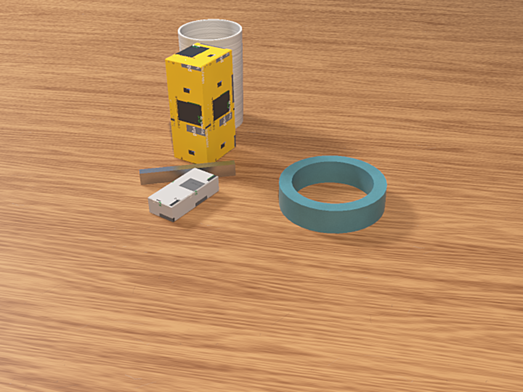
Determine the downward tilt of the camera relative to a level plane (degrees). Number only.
32

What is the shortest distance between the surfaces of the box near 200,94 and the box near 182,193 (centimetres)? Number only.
3

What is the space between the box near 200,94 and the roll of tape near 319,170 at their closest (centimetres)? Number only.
9

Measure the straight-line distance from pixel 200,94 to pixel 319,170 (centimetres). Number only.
14

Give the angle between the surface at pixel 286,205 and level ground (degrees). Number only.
90

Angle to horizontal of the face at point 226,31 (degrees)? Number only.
90

